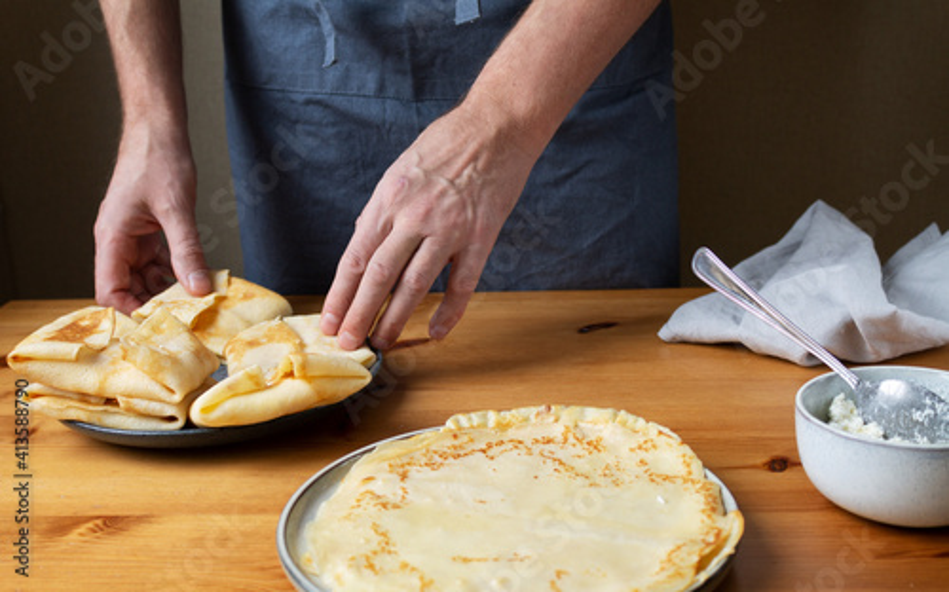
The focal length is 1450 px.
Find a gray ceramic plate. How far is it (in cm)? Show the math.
Pixel: (215, 431)
Edges: (63, 424), (371, 386)
Apparent size = sqrt((371 - 63)**2 + (424 - 386)**2) = 310 px
Actual size ~ 18.5 cm
Depth = focal length * actual size / apparent size = 1450 * 18.5 / 310 = 86.5 cm
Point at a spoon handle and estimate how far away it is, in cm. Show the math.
Pixel: (762, 308)
Edges: (693, 257), (858, 382)
Apparent size = sqrt((858 - 693)**2 + (382 - 257)**2) = 207 px
Actual size ~ 13.7 cm
Depth = focal length * actual size / apparent size = 1450 * 13.7 / 207 = 96.0 cm
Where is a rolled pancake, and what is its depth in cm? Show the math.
Pixel: (114, 357)
Edges: (12, 351), (217, 363)
Apparent size = sqrt((217 - 12)**2 + (363 - 351)**2) = 205 px
Actual size ~ 12.6 cm
Depth = focal length * actual size / apparent size = 1450 * 12.6 / 205 = 89.1 cm
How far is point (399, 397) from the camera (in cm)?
97.2
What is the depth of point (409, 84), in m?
1.27
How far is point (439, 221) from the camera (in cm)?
99.5
